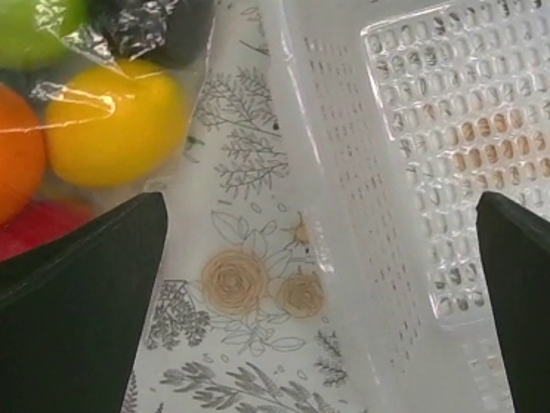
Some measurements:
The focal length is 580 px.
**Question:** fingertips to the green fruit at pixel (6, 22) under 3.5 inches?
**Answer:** no

